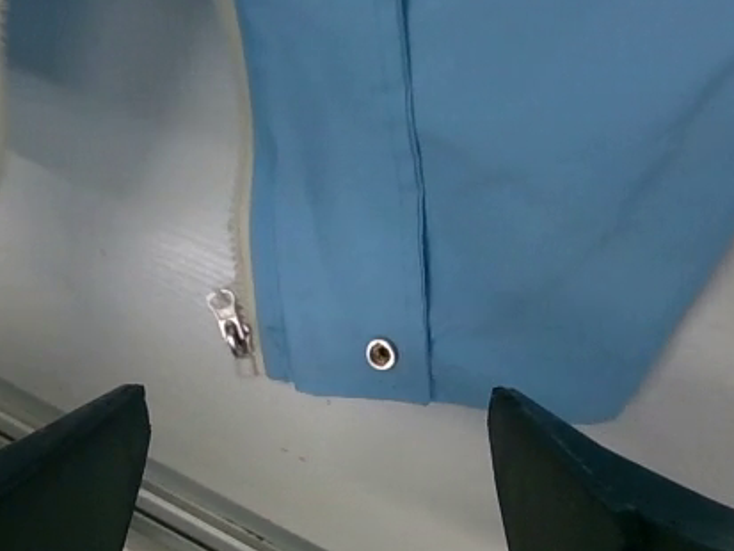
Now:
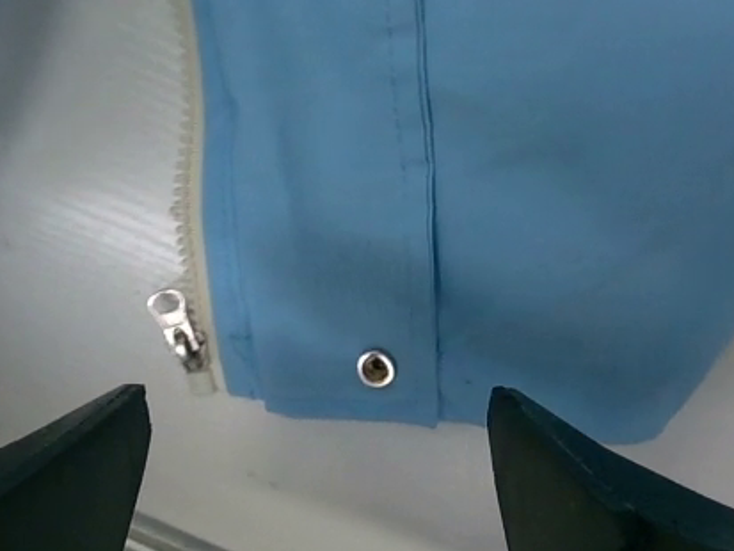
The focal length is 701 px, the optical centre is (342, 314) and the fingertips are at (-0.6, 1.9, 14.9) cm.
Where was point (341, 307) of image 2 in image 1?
[352, 304]
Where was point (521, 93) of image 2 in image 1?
[487, 133]
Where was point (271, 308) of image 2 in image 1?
[299, 305]
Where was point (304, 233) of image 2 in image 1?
[325, 244]
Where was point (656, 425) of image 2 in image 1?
[616, 408]
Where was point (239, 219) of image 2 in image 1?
[277, 232]
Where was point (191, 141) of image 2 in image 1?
[242, 171]
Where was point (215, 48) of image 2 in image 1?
[261, 101]
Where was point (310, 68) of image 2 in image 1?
[328, 116]
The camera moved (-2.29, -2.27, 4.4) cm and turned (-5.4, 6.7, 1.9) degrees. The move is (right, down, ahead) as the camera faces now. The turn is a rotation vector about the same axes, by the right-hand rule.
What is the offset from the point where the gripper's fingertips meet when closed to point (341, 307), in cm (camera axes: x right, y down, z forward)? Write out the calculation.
Match in image 1: (352, 304)
Lens distortion: small
Corrected for the turn = (352, 304) rotated by (5.4, -6.7, -1.9) degrees = (268, 238)
Parallax in x = 268 − 341 = -73 px
Pixels from centre = 268 − 342 = -74 px
Depth = (focal length × move right − pixels from centre × move ahead) / parallax = (701 × (-2.29) − (-74) × 4.4) / (-73) = (-1605.29 − (-325.6)) / (-73) = -1279.69 / (-73) = 17.5 cm
Right of the camera = (x − centre x) × depth / focal length = (341 − 342) × 17.5 / 701 = 0.0 cm
Down from the camera = (y − centre y) × depth / focal length = (307 − 314) × 17.5 / 701 = -0.2 cm
Offset = (right, down, depth) − fingertips = (0.0, -0.2, 17.5) − (-0.6, 1.9, 14.9) = (0.6, -2.1, 2.6) cm
If I closed now, would that point be between the fingertips? no
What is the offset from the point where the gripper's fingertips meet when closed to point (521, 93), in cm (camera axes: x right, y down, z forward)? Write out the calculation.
Match in image 1: (487, 133)
Lens distortion: small
Corrected for the turn = (487, 133) rotated by (5.4, -6.7, -1.9) degrees = (399, 61)
Parallax in x = 399 − 521 = -122 px
Pixels from centre = 399 − 342 = 57 px
Depth = (focal length × move right − pixels from centre × move ahead) / parallax = (701 × (-2.29) − 57 × 4.4) / (-122) = (-1605.29 − 250.8) / (-122) = -1856.09 / (-122) = 15.2 cm
Right of the camera = (x − centre x) × depth / focal length = (521 − 342) × 15.2 / 701 = 3.9 cm
Down from the camera = (y − centre y) × depth / focal length = (93 − 314) × 15.2 / 701 = -4.8 cm
Offset = (right, down, depth) − fingertips = (3.9, -4.8, 15.2) − (-0.6, 1.9, 14.9) = (4.5, -6.7, 0.3) cm
If I closed now, would that point be between the fingertips? no
